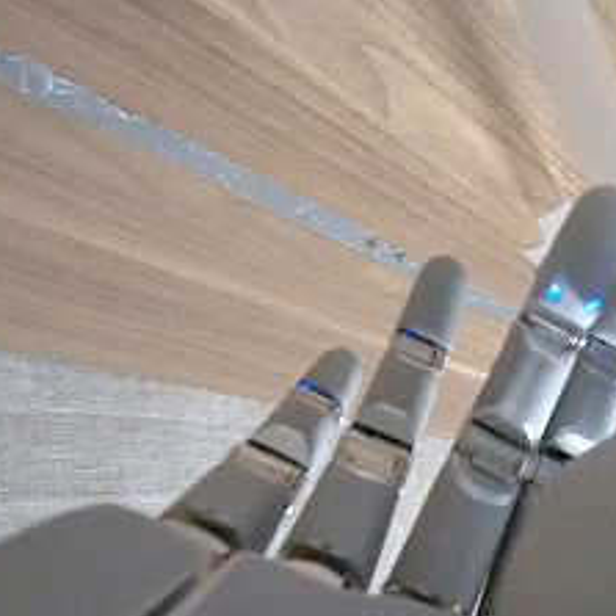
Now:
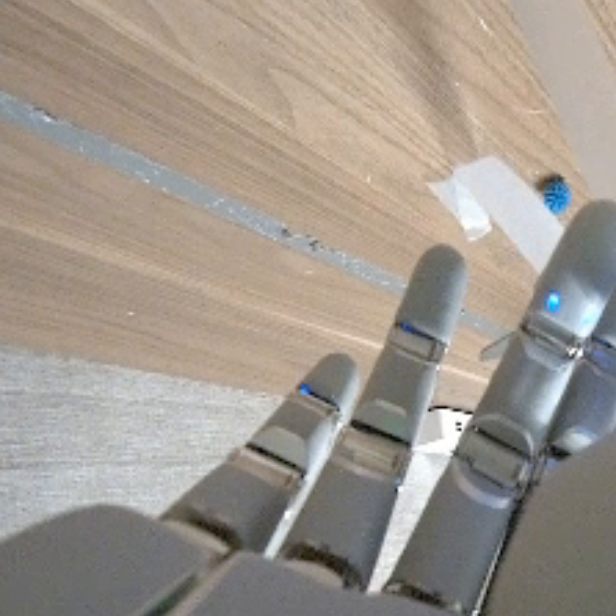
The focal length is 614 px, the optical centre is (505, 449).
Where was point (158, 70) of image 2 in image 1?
[242, 51]
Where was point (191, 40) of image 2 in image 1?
[279, 11]
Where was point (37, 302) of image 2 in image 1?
[115, 322]
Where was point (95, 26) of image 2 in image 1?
out of view
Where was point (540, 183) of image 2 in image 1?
out of view
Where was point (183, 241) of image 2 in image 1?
[263, 254]
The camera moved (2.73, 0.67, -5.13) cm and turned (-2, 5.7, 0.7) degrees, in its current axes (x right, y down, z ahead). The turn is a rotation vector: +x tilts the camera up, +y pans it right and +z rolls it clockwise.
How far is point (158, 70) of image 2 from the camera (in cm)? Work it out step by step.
Match in image 1: (242, 51)
Lens distortion: small, but non-square pixels can throw off triangulation
Depth by eye ≈ 27.4 cm
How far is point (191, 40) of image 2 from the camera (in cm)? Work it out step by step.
Match in image 1: (279, 11)
Lens distortion: small, but non-square pixels can throw off triangulation
Depth by eye ≈ 26.2 cm
